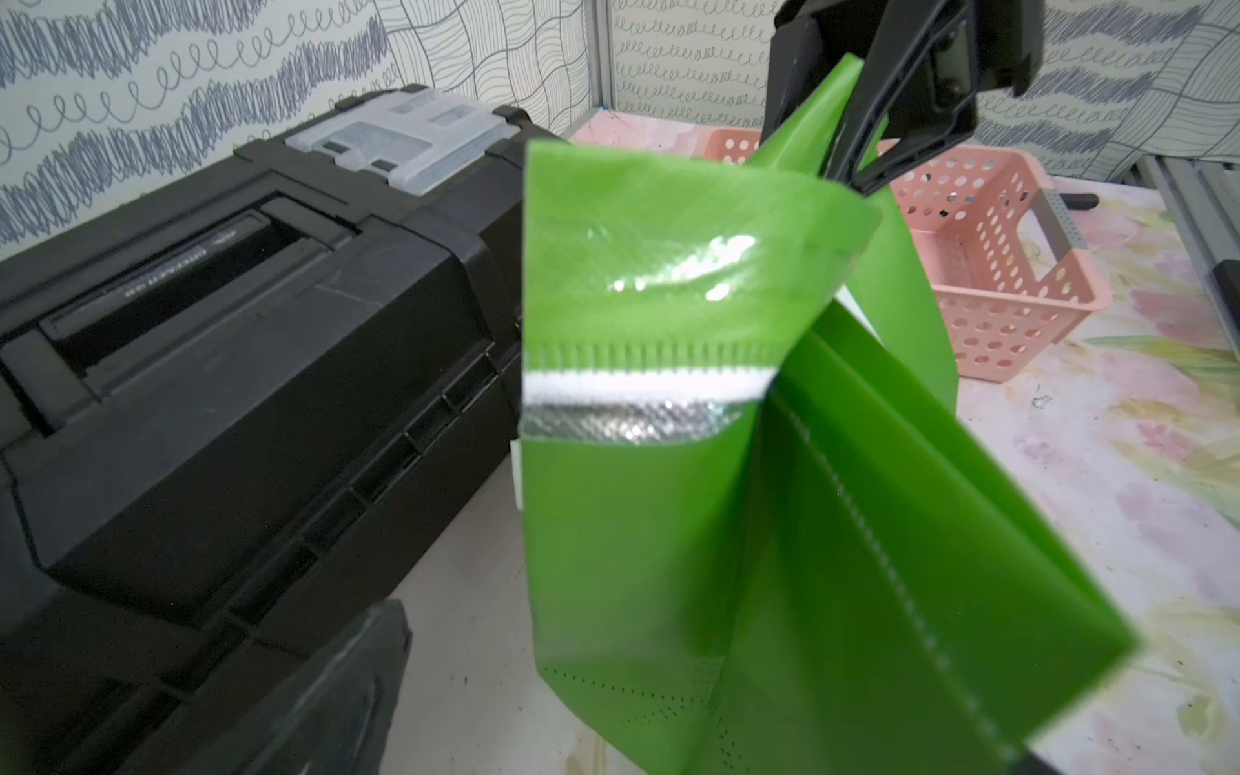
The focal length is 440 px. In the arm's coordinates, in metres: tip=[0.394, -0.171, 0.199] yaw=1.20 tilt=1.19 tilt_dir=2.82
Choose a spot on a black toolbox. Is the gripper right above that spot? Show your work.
Black toolbox: pixel (260, 340)
Going straight down, the gripper lands at: (656, 717)
Error right in the image ≈ -0.136 m
Error up in the image ≈ 0.095 m
Image right, in the arm's axes = (cos(yaw), sin(yaw)) = (cos(1.20), sin(1.20)) = (0.362, 0.932)
Image up, in the arm's axes = (-sin(yaw), cos(yaw)) = (-0.932, 0.362)
Move = error right × image right + error up × image up = -0.136 × (0.362, 0.932) + 0.095 × (-0.932, 0.362) = (-0.138, -0.092) m
Goal = tip + move = (0.394, -0.171) + (-0.138, -0.092) = (0.256, -0.263) m
Length of the move = √((-0.138)² + (-0.092)²) = 0.166 m
Lined up (within 0.02 m)? 0.166 ≥ 0.02, so no
